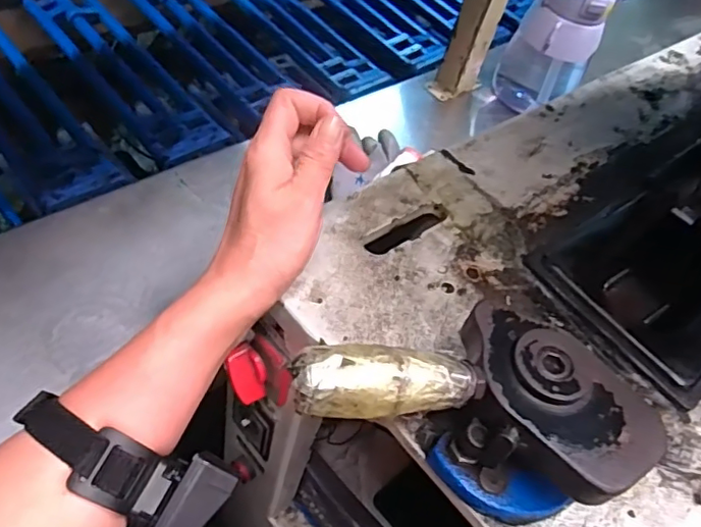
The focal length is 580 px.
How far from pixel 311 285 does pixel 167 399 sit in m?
0.123

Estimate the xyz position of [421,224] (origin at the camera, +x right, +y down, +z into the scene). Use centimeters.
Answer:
(5.3, -2.7, 44.6)

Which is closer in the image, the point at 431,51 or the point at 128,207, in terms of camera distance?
the point at 128,207

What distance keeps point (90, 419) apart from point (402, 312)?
20.0cm

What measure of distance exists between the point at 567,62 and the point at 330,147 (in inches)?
23.02

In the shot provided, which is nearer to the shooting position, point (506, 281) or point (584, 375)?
point (584, 375)

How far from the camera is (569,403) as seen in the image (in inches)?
11.08

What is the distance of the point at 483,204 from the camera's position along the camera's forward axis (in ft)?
1.559

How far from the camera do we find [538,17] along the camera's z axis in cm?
78.6

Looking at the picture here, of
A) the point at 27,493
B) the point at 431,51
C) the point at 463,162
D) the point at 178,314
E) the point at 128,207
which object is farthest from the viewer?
the point at 431,51

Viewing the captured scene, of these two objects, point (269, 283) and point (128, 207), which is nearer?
point (269, 283)

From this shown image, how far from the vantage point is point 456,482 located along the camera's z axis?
0.302 metres

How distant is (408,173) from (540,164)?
13.0 cm

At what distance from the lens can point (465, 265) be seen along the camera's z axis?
1.398ft

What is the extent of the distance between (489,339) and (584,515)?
0.120 metres

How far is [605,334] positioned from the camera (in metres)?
0.403

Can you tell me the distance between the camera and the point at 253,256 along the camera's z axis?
330mm

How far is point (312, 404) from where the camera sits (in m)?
0.258

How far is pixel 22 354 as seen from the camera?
48.1cm

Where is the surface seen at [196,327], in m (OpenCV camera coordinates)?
(-0.085, 0.036, 0.315)

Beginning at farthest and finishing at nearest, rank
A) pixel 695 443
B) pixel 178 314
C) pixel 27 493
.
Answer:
pixel 695 443 > pixel 178 314 > pixel 27 493

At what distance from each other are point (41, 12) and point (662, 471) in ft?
3.006

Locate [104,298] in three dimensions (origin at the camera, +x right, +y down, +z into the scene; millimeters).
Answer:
(-228, 34, 534)
